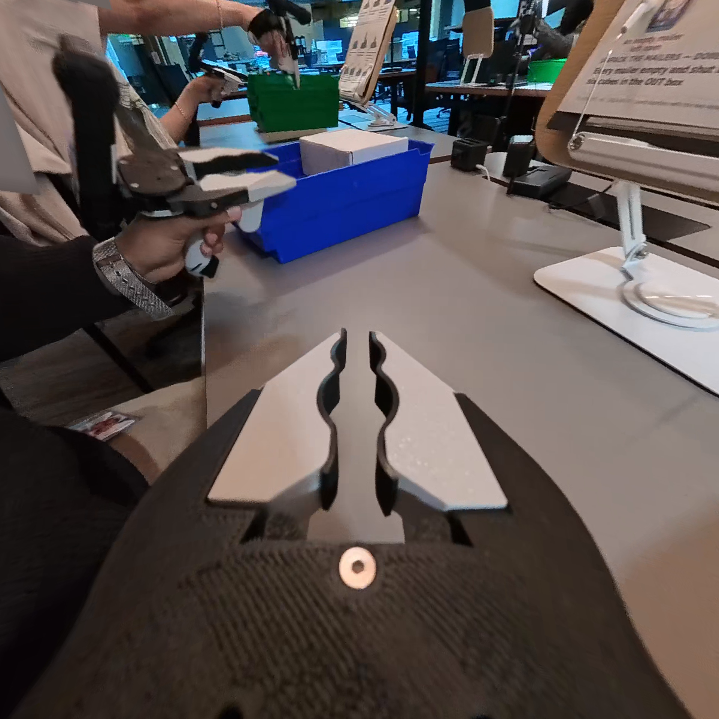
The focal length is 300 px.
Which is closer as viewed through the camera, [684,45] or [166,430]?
[684,45]

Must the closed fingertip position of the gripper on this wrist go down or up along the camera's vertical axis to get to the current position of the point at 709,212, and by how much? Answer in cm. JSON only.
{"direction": "up", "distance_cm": 20.6}

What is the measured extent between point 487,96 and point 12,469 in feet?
9.86

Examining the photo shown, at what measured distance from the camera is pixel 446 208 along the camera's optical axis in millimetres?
538

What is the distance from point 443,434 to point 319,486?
0.112 ft

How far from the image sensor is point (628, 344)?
27.8 cm

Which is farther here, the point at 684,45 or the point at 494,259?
the point at 494,259

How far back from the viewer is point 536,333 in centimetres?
29.7

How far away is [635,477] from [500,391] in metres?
0.10

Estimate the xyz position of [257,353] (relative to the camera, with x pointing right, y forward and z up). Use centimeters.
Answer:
(-10.3, 30.4, 0.6)

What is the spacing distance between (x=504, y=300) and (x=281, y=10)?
1.09 meters

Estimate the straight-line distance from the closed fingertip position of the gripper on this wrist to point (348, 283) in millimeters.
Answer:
248

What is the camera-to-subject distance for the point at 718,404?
0.23 m

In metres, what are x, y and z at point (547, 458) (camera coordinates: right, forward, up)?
(0.130, 0.208, -0.069)

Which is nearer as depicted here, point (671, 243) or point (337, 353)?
point (337, 353)

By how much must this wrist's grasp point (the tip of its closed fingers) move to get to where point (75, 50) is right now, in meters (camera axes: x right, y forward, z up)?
(-0.182, 0.040, 0.183)

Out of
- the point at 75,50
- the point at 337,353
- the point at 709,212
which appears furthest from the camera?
the point at 709,212

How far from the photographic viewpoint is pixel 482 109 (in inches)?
89.20

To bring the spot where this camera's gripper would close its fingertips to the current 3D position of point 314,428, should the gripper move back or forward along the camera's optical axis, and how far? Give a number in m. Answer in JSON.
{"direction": "back", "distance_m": 0.072}

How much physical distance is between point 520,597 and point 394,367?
70mm

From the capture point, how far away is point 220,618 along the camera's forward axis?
44 millimetres

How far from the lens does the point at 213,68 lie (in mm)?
987

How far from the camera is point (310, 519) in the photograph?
191mm

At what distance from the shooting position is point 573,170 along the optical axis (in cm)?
62.7

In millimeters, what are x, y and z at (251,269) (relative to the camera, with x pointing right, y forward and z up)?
(-154, 429, 129)

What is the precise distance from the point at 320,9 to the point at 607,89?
719.6 cm

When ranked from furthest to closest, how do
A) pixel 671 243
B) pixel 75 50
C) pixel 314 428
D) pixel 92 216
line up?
1. pixel 671 243
2. pixel 92 216
3. pixel 75 50
4. pixel 314 428
